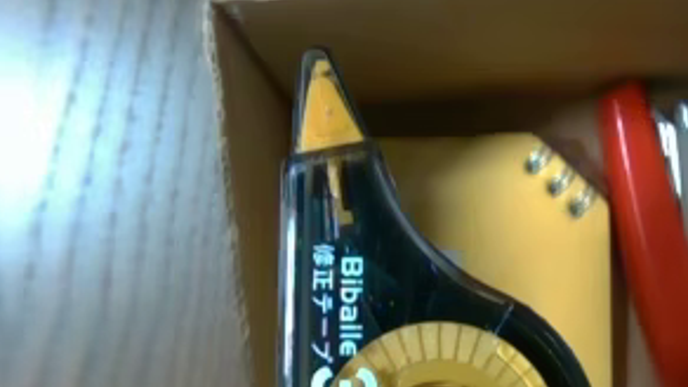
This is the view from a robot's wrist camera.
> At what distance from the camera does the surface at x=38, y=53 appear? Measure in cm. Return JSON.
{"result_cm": 23.8}
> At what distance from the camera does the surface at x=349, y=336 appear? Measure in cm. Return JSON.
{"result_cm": 8.2}
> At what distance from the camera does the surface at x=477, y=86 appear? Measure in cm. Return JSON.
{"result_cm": 20.1}
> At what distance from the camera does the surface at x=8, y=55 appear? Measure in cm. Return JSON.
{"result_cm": 23.8}
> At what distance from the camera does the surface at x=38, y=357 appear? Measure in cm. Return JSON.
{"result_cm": 23.2}
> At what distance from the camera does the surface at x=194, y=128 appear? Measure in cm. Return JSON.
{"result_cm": 23.3}
